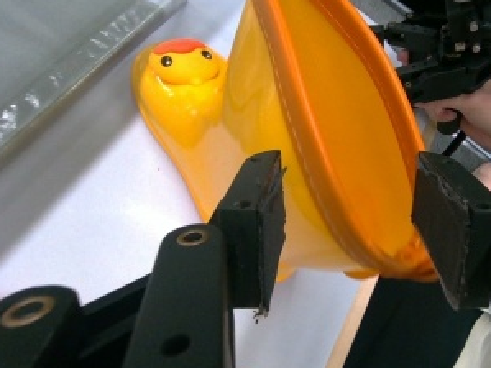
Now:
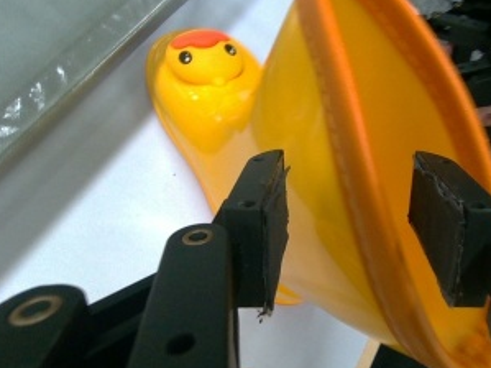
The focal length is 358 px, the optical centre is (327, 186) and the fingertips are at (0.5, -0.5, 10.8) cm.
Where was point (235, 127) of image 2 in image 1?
[210, 121]
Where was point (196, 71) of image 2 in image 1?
[176, 72]
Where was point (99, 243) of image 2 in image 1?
[90, 232]
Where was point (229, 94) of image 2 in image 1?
[206, 92]
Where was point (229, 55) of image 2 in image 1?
[205, 59]
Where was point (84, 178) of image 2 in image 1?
[75, 172]
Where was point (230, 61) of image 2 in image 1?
[207, 64]
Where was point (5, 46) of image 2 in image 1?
[3, 58]
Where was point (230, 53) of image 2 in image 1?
[207, 57]
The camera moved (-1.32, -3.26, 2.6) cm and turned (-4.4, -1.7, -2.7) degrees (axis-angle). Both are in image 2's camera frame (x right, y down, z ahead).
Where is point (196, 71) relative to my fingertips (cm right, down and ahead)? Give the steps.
In image 1: (176, 72)
Lens distortion: small
With the camera's turn undone = (176, 72) rotated by (4.4, 1.7, 2.7) degrees = (190, 36)
Parallax in y = 36 − 71 = -35 px
Pixels from centre = 36 − 186 = -150 px
Depth = (focal length × move down − pixels from centre × move ahead) / parallax = (358 × (-3.26) − (-150) × 2.6) / (-35) = (-1167.08 − (-390)) / (-35) = -777.08 / (-35) = 22.2 cm
Right of the camera = (x − centre x) × depth / focal length = (196 − 327) × 22.2 / 358 = -8.1 cm
Down from the camera = (y − centre y) × depth / focal length = (71 − 186) × 22.2 / 358 = -7.1 cm
From the fingertips = (right, down, depth) − fingertips = (-8.1, -7.1, 22.2) − (0.5, -0.5, 10.8) = (-8.6, -6.6, 11.4) cm
Between the fingers? no
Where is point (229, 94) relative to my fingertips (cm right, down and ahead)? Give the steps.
In image 1: (206, 92)
Lens distortion: small
With the camera's turn undone = (206, 92) rotated by (4.4, 1.7, 2.7) degrees = (220, 58)
Parallax in y = 58 − 94 = -36 px
Pixels from centre = 58 − 186 = -128 px
Depth = (focal length × move down − pixels from centre × move ahead) / parallax = (358 × (-3.26) − (-128) × 2.6) / (-36) = (-1167.08 − (-332.8)) / (-36) = -834.28 / (-36) = 23.2 cm
Right of the camera = (x − centre x) × depth / focal length = (229 − 327) × 23.2 / 358 = -6.4 cm
Down from the camera = (y − centre y) × depth / focal length = (94 − 186) × 23.2 / 358 = -6.0 cm
From the fingertips = (right, down, depth) − fingertips = (-6.4, -6.0, 23.2) − (0.5, -0.5, 10.8) = (-6.9, -5.5, 12.4) cm
Between the fingers? no
